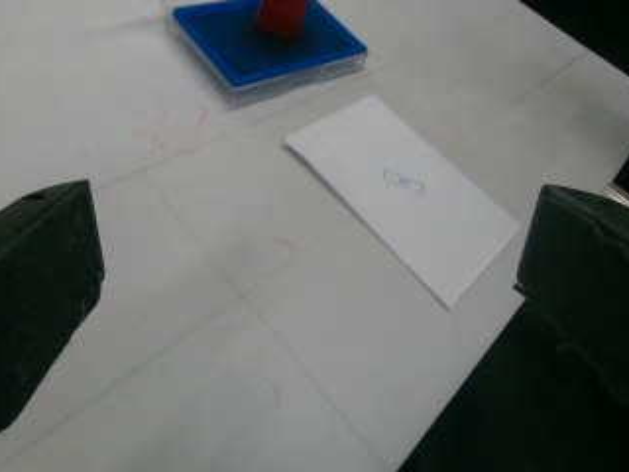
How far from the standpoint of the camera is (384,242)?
264 mm

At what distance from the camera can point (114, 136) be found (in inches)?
9.38

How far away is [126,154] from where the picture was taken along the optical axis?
9.23 inches

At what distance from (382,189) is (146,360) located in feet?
0.594

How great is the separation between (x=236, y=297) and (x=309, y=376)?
0.052 m

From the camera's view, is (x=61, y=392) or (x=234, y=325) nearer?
(x=61, y=392)

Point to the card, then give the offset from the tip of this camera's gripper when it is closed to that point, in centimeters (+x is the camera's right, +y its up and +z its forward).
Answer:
(400, 193), offset (6.1, 2.4, 18.4)

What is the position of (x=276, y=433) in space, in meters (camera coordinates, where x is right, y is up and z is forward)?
(-0.017, -0.086, 0.185)

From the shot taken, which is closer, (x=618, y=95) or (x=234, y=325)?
(x=234, y=325)

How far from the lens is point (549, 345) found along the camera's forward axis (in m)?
0.264

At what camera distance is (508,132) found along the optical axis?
1.248ft

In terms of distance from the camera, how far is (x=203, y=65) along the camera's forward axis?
0.297 meters

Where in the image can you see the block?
[282, 16]

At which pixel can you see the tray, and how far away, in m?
(258, 50), 0.303 m

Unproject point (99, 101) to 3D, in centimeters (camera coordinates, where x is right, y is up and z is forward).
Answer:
(-13.1, 8.2, 24.8)

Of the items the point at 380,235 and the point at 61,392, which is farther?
the point at 380,235

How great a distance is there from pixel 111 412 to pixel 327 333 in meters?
0.105

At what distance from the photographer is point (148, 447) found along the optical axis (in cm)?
16.5

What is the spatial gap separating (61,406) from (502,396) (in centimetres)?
21.3

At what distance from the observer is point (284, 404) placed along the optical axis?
0.193m
